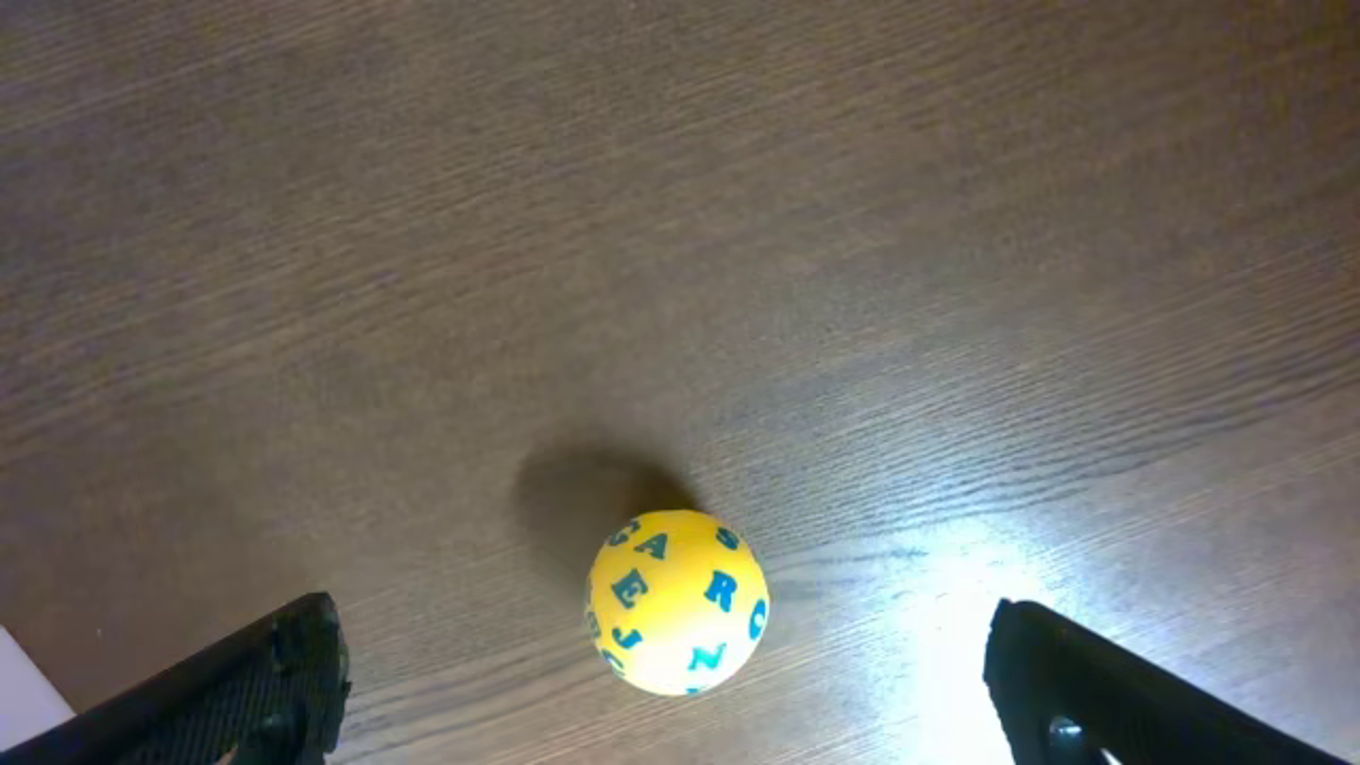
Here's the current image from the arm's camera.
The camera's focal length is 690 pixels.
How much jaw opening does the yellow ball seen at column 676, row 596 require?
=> That'd be about 6 cm.
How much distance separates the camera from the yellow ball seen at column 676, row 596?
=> Roughly 23 cm from the viewpoint.
